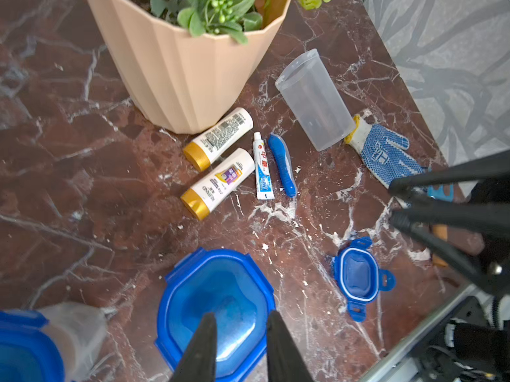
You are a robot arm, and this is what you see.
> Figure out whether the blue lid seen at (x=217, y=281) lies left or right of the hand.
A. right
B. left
B. left
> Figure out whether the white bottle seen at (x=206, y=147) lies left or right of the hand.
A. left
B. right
A. left
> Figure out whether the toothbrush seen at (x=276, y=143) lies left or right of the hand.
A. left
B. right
B. right
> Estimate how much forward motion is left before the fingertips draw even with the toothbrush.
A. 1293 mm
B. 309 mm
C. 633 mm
B. 309 mm
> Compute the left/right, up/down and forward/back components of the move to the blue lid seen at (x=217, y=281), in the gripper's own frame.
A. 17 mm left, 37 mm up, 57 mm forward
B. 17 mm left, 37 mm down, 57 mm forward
B. 17 mm left, 37 mm down, 57 mm forward
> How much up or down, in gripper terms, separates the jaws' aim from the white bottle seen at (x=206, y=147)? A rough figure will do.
3 mm up
